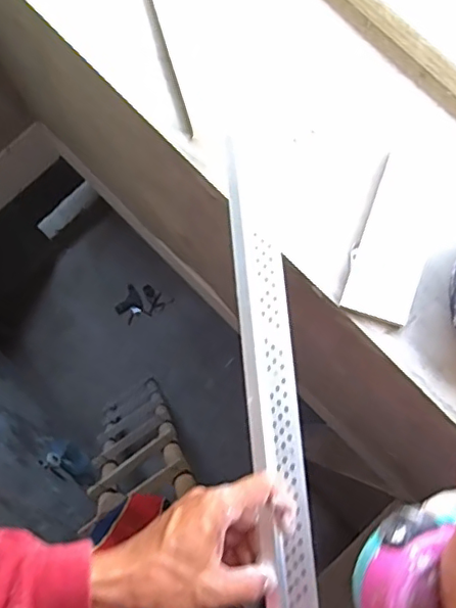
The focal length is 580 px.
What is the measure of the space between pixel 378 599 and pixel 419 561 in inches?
1.16

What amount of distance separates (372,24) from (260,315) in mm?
553

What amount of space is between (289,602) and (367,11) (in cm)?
74.2

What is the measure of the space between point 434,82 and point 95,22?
1.548ft

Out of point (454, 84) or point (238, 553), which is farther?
point (454, 84)

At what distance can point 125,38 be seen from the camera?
21.69 inches

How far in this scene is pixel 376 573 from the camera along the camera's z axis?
29.8 cm

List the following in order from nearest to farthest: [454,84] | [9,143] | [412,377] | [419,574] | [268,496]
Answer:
1. [419,574]
2. [268,496]
3. [412,377]
4. [454,84]
5. [9,143]

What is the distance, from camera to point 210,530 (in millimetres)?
366

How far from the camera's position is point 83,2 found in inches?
22.26

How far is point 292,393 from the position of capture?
44.2cm

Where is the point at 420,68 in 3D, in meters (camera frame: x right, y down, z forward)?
(0.255, -0.309, 0.811)

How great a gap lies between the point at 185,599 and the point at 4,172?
3.416 ft

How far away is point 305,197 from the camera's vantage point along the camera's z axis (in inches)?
20.13

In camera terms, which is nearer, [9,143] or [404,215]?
[404,215]

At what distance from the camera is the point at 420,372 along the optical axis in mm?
491

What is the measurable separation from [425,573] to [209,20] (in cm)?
49.0

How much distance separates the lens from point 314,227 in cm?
50.7

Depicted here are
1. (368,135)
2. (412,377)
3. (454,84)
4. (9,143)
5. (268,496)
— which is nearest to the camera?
(268,496)

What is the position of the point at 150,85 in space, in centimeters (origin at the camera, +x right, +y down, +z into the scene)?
(-7.1, -19.6, 54.0)

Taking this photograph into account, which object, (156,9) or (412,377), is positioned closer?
(412,377)

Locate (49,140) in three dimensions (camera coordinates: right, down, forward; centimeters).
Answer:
(-37.0, -33.4, 121.5)

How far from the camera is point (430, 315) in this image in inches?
19.78
